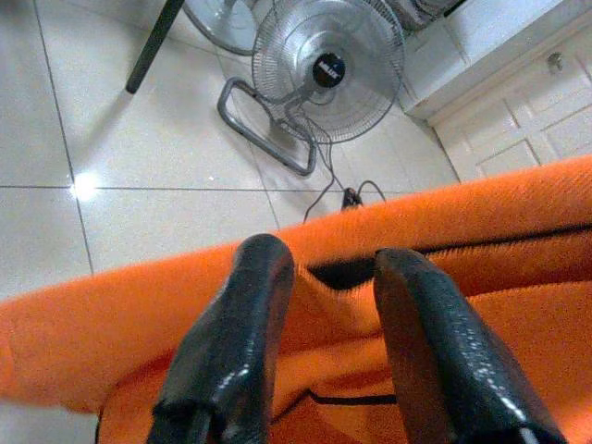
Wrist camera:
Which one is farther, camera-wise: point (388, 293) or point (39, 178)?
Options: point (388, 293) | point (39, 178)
point (39, 178)
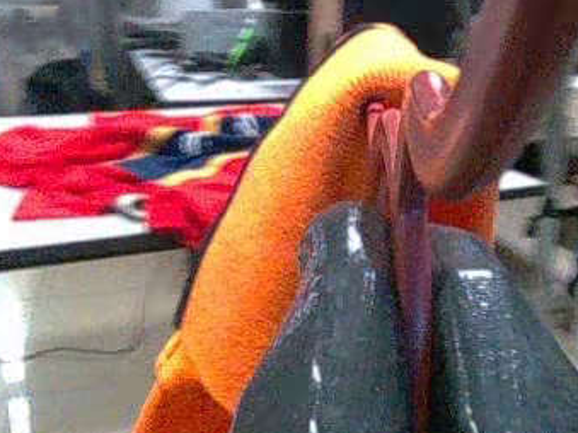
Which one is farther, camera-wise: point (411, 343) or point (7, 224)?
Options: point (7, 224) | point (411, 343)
point (7, 224)
